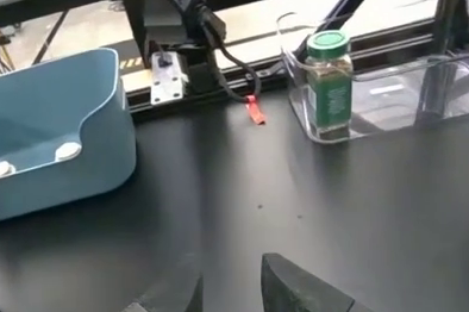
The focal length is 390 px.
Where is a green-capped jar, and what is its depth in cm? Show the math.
Position in the image: (330, 62)
Endpoints: (325, 31), (336, 141)
Size in the image = √((336 − 325)² + (141 − 31)²) = 111 px
Actual size ≈ 12.6 cm
Distance = focal length × actual size / size in the image = 390 × 12.6 / 111 = 44.3 cm
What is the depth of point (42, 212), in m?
0.490
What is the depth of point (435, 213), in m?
0.359
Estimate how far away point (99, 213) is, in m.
0.464
